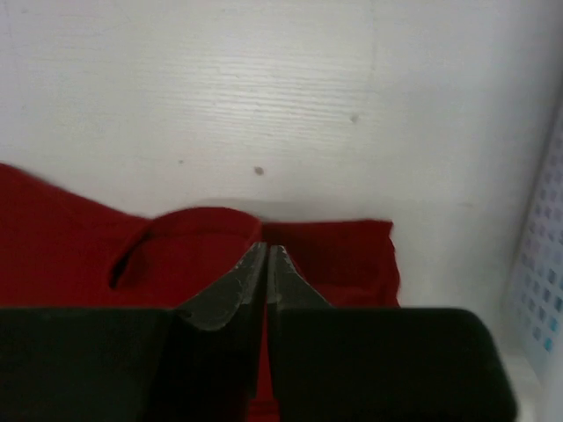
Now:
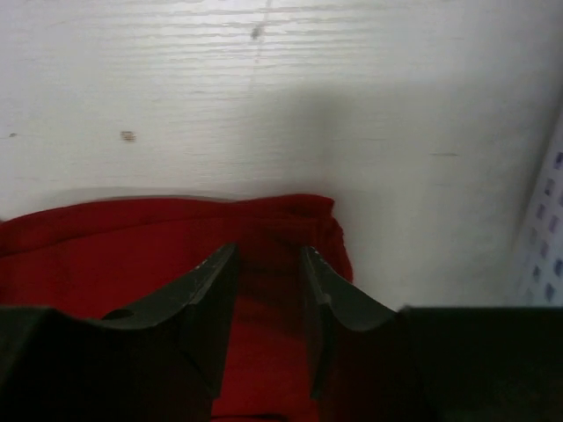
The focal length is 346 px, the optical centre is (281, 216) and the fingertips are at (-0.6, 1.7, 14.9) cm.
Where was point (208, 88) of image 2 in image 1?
[319, 147]
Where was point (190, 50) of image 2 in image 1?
[312, 123]
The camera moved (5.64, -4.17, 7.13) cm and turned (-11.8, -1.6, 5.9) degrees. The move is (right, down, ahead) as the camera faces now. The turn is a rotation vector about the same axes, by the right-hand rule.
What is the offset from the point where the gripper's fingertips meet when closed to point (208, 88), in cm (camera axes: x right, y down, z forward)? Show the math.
Same point in image 1: (319, 147)
Lens distortion: small
Corrected for the turn = (319, 147) rotated by (11.8, 1.6, -5.9) degrees = (320, 64)
Disparity in x = 320 - 208 = 112 px
Pixels from centre = 320 - 281 = 39 px
Depth = (focal length · move right - pixels from centre · move ahead) / disparity = (346 · 5.64 - 39 · 7.13) / 112 = (1951.44 - 278.07) / 112 = 1673.37 / 112 = 14.9 cm
Right of the camera = (x - centre x) · depth / focal length = (208 - 281) · 14.9 / 346 = -3.1 cm
Down from the camera = (y - centre y) · depth / focal length = (88 - 216) · 14.9 / 346 = -5.5 cm
Offset = (right, down, depth) - fingertips = (-3.1, -5.5, 14.9) - (-0.6, 1.7, 14.9) = (-2.5, -7.2, 0.0) cm
If I closed now, would that point be between the fingertips? no
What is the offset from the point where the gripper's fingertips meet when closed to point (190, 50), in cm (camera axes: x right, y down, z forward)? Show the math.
Same point in image 1: (312, 123)
Lens distortion: small
Corrected for the turn = (312, 123) rotated by (11.8, 1.6, -5.9) degrees = (310, 37)
Disparity in x = 310 - 190 = 120 px
Pixels from centre = 310 - 281 = 29 px
Depth = (focal length · move right - pixels from centre · move ahead) / disparity = (346 · 5.64 - 29 · 7.13) / 120 = (1951.44 - 206.77) / 120 = 1744.67 / 120 = 14.5 cm
Right of the camera = (x - centre x) · depth / focal length = (190 - 281) · 14.5 / 346 = -3.8 cm
Down from the camera = (y - centre y) · depth / focal length = (50 - 216) · 14.5 / 346 = -7.0 cm
Offset = (right, down, depth) - fingertips = (-3.8, -7.0, 14.5) - (-0.6, 1.7, 14.9) = (-3.2, -8.7, -0.4) cm
If I closed now, would that point be between the fingertips? no
